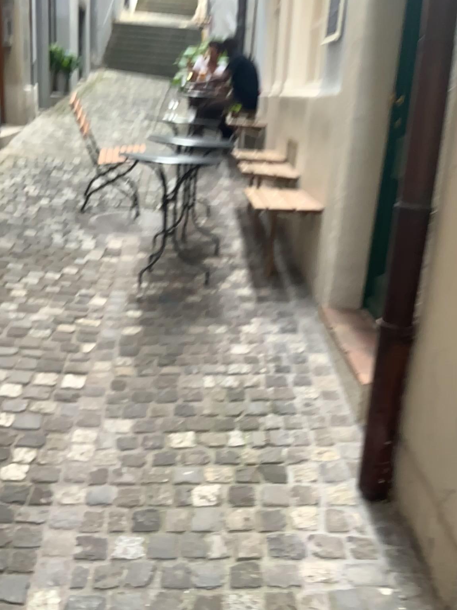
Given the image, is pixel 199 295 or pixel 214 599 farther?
pixel 199 295

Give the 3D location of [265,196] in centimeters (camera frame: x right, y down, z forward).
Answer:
(22, -64, 382)

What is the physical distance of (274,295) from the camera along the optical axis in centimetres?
376

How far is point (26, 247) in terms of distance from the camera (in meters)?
4.28

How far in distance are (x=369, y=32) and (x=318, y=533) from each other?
2332 millimetres

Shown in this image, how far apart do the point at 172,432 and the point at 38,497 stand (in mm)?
577

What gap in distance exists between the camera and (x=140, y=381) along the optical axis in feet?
9.28

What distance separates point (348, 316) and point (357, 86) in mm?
1135

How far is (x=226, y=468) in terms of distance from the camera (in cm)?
229

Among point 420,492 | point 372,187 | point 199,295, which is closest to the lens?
point 420,492

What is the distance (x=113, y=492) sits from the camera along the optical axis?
2.16 meters

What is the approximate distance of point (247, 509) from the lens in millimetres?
2094

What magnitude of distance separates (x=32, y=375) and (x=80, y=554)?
108cm

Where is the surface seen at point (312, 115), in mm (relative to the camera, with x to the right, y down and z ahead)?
(581, -1295, 4434)

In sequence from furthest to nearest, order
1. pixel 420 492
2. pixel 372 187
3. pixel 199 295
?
pixel 199 295 → pixel 372 187 → pixel 420 492

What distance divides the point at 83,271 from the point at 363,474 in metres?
2.43

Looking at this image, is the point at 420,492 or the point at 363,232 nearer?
the point at 420,492

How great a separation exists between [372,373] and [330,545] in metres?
0.56

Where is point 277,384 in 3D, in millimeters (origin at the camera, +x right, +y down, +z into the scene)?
(215, 352, 2808)

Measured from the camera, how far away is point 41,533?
6.43 feet

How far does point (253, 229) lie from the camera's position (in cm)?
478

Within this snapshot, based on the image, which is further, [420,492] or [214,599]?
[420,492]

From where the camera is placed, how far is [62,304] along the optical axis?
11.6ft
